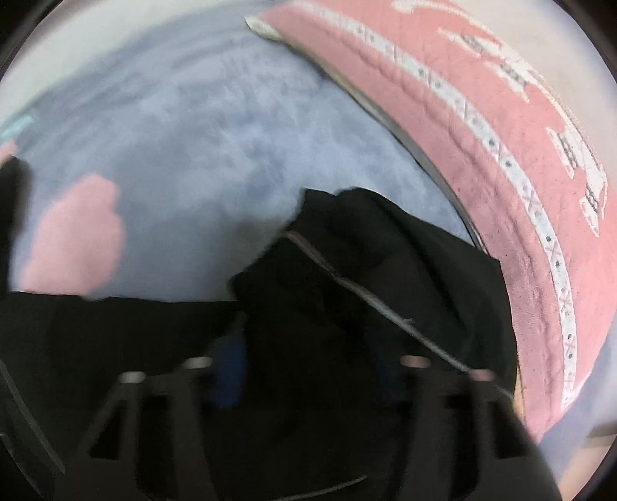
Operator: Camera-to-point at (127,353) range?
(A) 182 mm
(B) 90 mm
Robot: (B) 90 mm
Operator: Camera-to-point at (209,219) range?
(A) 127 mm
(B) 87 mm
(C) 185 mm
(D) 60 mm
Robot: (A) 127 mm
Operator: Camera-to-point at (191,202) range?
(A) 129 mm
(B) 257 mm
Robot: (A) 129 mm
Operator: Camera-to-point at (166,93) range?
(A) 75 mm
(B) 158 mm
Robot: (B) 158 mm
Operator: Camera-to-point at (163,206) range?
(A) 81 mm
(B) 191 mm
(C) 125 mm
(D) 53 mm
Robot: (C) 125 mm
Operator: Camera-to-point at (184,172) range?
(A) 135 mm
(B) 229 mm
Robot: (A) 135 mm
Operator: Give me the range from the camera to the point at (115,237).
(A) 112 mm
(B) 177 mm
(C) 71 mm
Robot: (A) 112 mm
